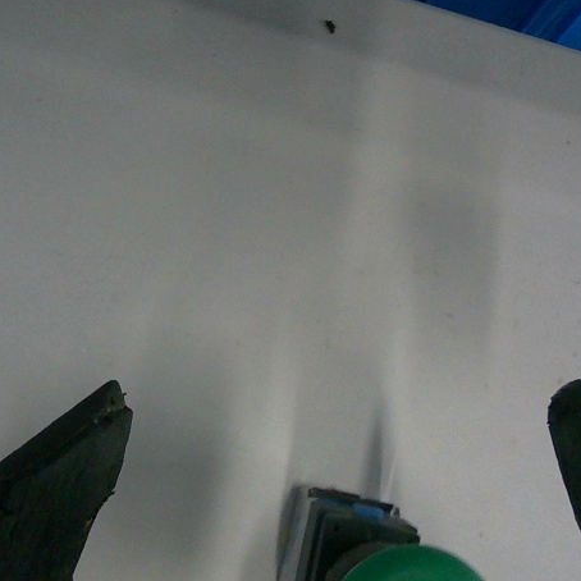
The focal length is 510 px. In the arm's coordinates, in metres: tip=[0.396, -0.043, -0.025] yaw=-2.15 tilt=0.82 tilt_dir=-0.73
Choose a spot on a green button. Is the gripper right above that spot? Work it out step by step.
Green button: pixel (411, 562)
Spot straight below the gripper: (287, 412)
Gap right in the image ≈ 0.015 m
Gap up in the image ≈ -0.031 m
Image right, in the arm's axes = (cos(yaw), sin(yaw)) = (cos(-2.15), sin(-2.15)) = (-0.547, -0.837)
Image up, in the arm's axes = (-sin(yaw), cos(yaw)) = (0.837, -0.547)
Move = gap right × image right + gap up × image up = 0.015 × (-0.547, -0.837) + (-0.031) × (0.837, -0.547) = (-0.034, 0.004) m
New position = tip + move = (0.396, -0.043) + (-0.034, 0.004) = (0.362, -0.039) m
Length of the move = √((-0.034)² + 0.004²) = 0.034 m
Lined up (within 0.02 m)? 0.034 ≥ 0.02, so no
